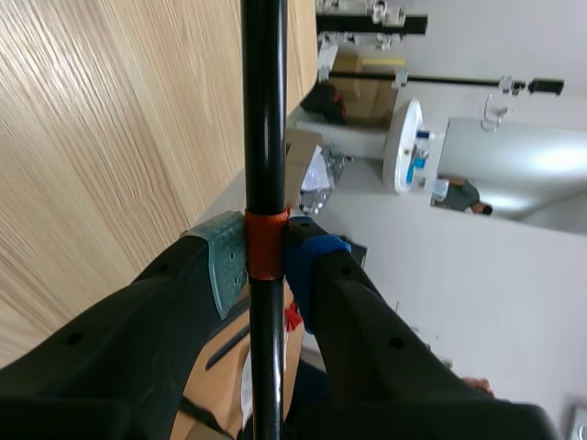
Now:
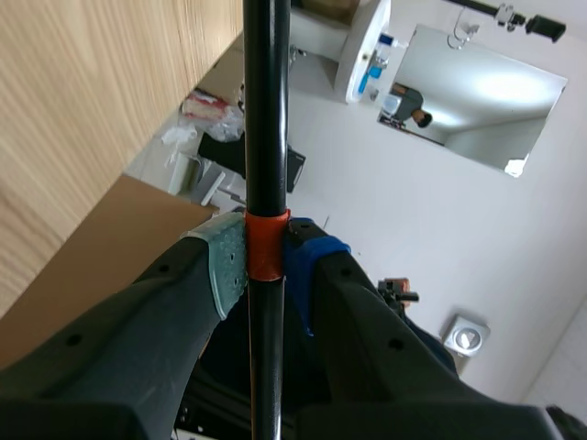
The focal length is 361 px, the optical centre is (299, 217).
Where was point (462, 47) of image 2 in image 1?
[497, 128]
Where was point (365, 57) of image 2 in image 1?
[407, 152]
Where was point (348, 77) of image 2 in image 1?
[393, 170]
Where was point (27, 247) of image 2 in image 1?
[174, 221]
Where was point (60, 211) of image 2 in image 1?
[190, 205]
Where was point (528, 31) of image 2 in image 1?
[531, 92]
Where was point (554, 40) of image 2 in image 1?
[557, 94]
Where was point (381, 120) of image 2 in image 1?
[434, 205]
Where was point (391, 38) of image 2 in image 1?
[427, 133]
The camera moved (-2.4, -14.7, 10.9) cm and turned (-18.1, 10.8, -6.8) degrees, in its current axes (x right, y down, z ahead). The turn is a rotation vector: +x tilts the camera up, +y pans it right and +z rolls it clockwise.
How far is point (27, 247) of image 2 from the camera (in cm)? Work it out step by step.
Match in image 1: (174, 221)
Lens distortion: small
With the camera's turn undone = (174, 221) rotated by (18.1, -10.8, 6.8) degrees = (89, 76)
Disparity in y = 76 - 247 = -171 px
Pixels from centre = 76 - 217 = -141 px
Depth = (focal length · move down - pixels from centre · move ahead) / disparity = (361 · (-14.7) - (-141) · 10.9) / (-171) = (-5306.7 - (-1536.9)) / (-171) = -3769.8 / (-171) = 22.0 cm
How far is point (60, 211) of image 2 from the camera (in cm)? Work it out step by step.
Match in image 1: (190, 205)
Lens distortion: small
With the camera's turn undone = (190, 205) rotated by (18.1, -10.8, 6.8) degrees = (108, 59)
Disparity in y = 59 - 211 = -152 px
Pixels from centre = 59 - 217 = -158 px
Depth = (focal length · move down - pixels from centre · move ahead) / disparity = (361 · (-14.7) - (-158) · 10.9) / (-152) = (-5306.7 - (-1722.2)) / (-152) = -3584.5 / (-152) = 23.6 cm
